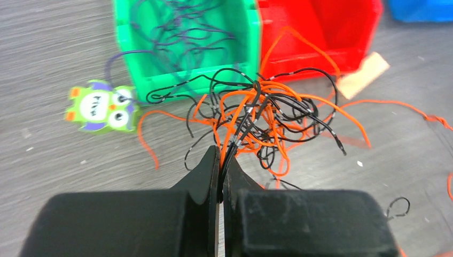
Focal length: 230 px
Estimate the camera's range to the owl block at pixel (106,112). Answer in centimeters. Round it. 23 centimeters.
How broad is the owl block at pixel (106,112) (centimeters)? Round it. 7 centimeters.
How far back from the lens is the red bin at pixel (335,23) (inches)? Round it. 11 inches.
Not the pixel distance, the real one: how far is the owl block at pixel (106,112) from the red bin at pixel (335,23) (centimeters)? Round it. 28 centimeters.
